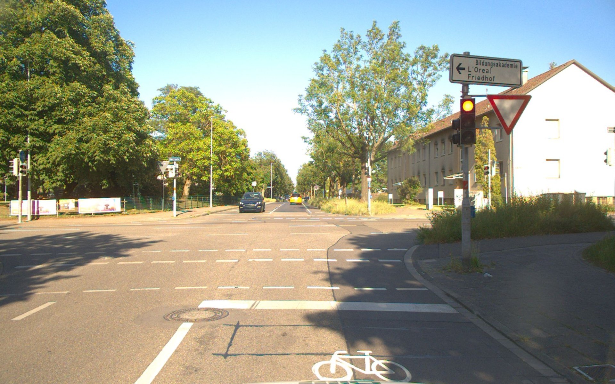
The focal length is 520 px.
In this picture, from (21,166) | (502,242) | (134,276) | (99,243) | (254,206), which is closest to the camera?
(134,276)

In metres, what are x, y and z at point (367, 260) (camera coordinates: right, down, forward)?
(1.20, 1.49, 11.32)

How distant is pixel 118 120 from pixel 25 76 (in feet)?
25.4

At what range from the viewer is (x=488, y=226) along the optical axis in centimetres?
1434

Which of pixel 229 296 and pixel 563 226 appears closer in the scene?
pixel 229 296

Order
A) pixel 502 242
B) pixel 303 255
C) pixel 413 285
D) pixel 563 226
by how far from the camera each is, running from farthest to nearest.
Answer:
pixel 563 226, pixel 502 242, pixel 303 255, pixel 413 285

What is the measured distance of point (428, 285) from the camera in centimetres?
851

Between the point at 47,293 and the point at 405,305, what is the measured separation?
17.9 feet

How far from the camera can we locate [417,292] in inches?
307

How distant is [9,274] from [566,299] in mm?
9919

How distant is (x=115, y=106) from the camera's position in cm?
2908

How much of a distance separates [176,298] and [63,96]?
26.0 m

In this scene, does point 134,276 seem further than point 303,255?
No

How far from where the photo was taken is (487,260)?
10.3 m

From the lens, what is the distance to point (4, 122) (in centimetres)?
2870

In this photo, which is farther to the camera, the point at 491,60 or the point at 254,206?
the point at 254,206

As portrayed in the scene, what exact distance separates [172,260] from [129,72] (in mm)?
27277

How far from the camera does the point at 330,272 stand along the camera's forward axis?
9697 millimetres

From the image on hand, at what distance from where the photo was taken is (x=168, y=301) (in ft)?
23.4

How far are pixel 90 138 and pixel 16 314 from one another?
2302cm

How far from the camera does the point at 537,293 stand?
7.40 meters

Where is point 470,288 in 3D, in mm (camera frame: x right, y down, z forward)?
(2467, 1476, 8071)

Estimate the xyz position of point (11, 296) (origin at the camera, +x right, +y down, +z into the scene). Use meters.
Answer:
(-4.59, 1.56, 7.90)
